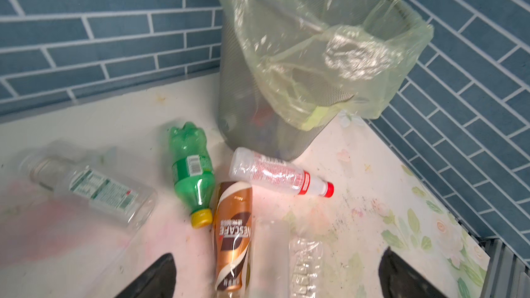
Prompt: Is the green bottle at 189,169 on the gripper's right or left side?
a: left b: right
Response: a: left

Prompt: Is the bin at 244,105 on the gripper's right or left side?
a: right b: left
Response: b: left

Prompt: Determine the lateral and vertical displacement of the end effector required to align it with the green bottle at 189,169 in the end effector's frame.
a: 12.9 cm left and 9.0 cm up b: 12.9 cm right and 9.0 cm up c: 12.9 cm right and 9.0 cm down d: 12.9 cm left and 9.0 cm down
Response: d: 12.9 cm left and 9.0 cm down

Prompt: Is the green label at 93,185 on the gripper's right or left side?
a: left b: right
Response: a: left

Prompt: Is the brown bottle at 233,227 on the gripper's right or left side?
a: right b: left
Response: b: left

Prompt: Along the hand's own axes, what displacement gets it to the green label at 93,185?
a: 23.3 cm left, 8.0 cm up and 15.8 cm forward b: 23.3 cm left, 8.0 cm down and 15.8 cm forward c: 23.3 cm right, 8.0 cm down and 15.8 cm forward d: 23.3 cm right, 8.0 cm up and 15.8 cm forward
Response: b: 23.3 cm left, 8.0 cm down and 15.8 cm forward

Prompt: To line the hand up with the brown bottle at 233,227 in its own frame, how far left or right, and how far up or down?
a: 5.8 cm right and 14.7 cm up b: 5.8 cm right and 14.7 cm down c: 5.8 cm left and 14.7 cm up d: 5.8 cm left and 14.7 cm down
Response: d: 5.8 cm left and 14.7 cm down

